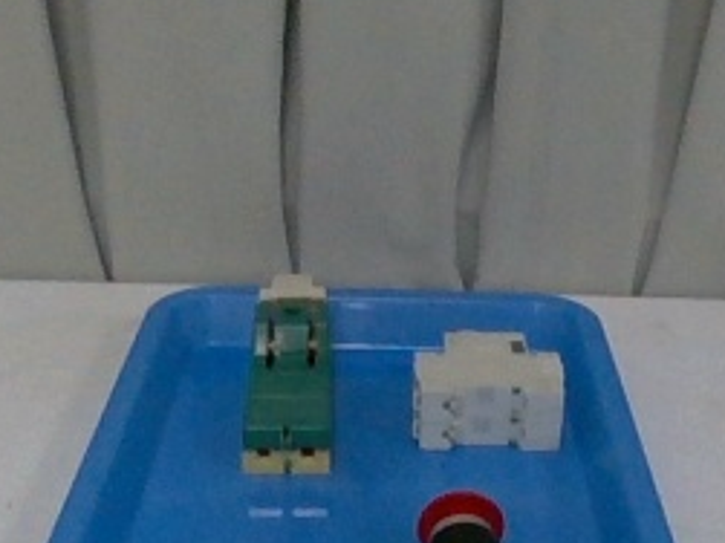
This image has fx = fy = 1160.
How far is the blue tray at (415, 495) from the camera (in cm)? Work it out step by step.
Physical size ≈ 25.9 cm
Opposite edges: (73, 488), (656, 500)
Size in the image = √((656 - 73)² + (500 - 488)²) = 583 px
Depth = focal length × physical size / size in the image = 1160 × 25.9 / 583 = 51.5 cm
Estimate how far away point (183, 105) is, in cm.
68.7
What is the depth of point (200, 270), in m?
0.754
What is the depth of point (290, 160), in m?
0.717
